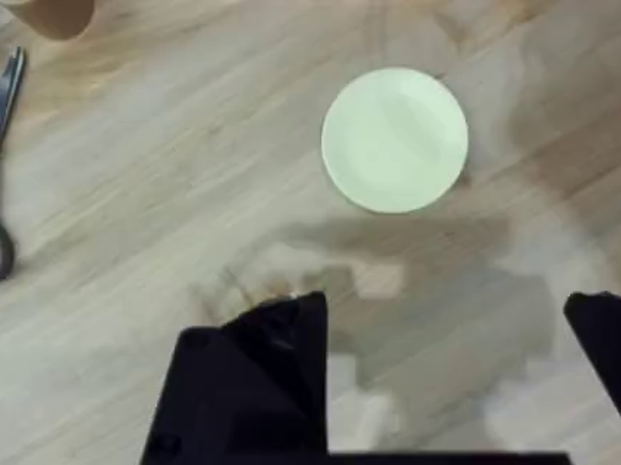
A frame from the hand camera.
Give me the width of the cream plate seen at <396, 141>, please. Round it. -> I'd estimate 12 cm.
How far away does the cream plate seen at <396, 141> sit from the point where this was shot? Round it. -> It's about 42 cm away.
